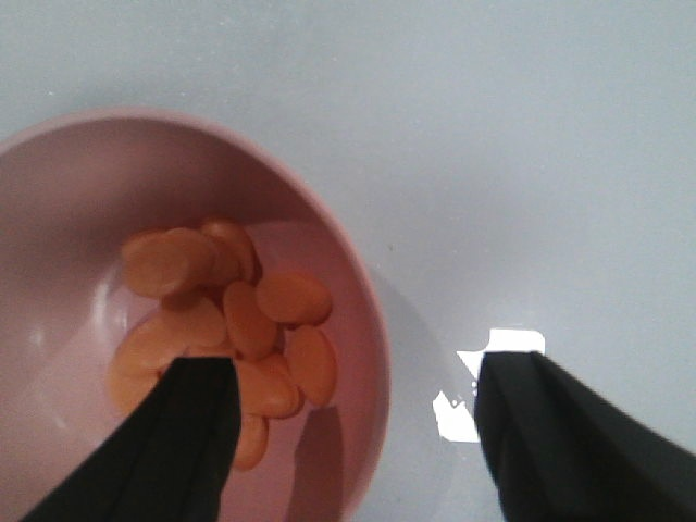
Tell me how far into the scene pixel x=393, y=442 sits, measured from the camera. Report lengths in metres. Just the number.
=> 0.201
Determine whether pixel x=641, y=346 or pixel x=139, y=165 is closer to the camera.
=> pixel x=139, y=165
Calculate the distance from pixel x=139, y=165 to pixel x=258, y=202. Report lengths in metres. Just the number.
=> 0.038
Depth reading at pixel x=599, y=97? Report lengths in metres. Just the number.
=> 0.192
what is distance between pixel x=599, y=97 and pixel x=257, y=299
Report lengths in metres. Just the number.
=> 0.140
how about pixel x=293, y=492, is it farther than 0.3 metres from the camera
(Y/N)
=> N
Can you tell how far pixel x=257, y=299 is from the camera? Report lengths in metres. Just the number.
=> 0.175
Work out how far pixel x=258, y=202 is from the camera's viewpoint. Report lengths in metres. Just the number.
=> 0.179
